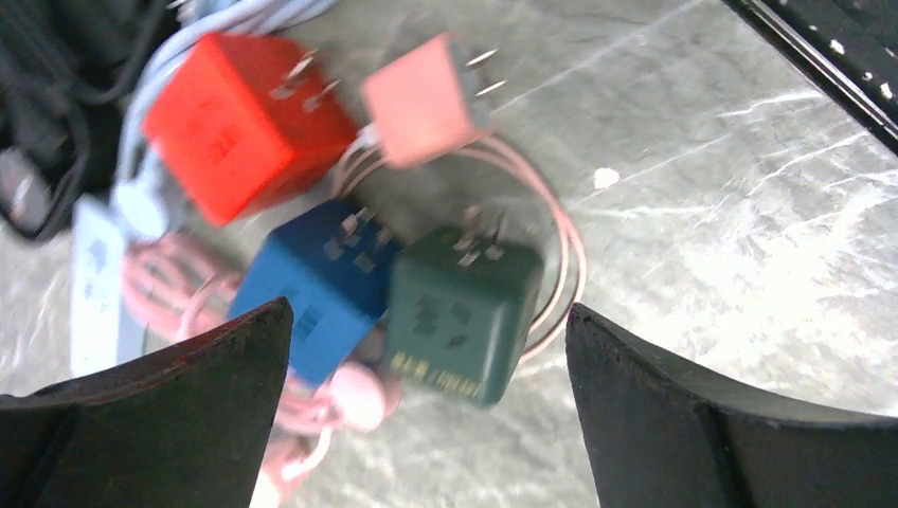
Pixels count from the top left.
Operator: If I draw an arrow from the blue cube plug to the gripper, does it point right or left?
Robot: Right.
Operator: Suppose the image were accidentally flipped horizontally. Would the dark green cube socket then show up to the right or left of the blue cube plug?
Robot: Left.
